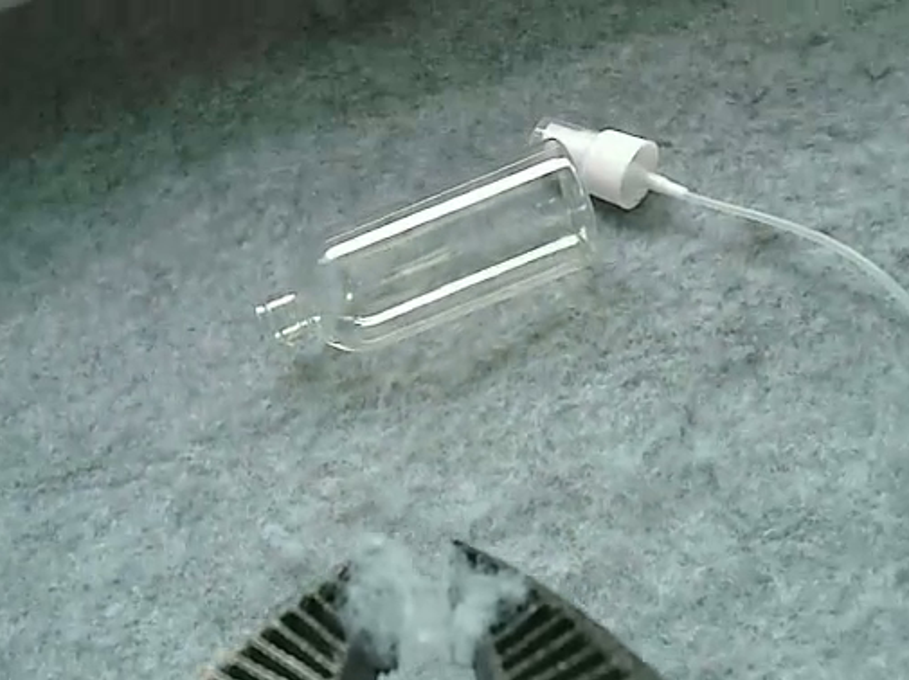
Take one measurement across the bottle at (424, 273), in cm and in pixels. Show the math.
Actual size ~ 12.0 cm
Edge pixels: (279, 341), (589, 198)
Size in the image = sqrt((589 - 279)**2 + (341 - 198)**2) = 341 px
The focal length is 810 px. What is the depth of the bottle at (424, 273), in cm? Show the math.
Depth = focal length * actual size / size in the image = 810 * 12.0 / 341 = 28.5 cm
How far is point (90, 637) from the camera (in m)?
0.26
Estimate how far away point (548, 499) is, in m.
0.24
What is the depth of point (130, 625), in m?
0.25
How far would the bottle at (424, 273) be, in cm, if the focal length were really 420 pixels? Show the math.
Depth = focal length * actual size / size in the image = 420 * 12.0 / 341 = 14.8 cm
